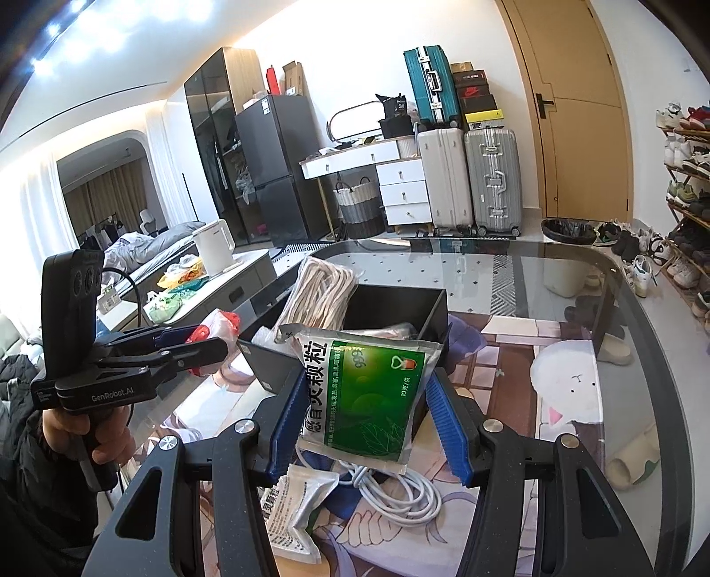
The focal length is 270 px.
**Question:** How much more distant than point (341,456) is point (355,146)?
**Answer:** 163 cm

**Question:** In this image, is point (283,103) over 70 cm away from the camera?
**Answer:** Yes

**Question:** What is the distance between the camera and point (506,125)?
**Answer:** 157 cm

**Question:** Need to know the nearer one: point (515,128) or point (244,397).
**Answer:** Point (244,397)

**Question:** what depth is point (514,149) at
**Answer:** 130 cm

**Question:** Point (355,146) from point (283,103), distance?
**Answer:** 85 cm

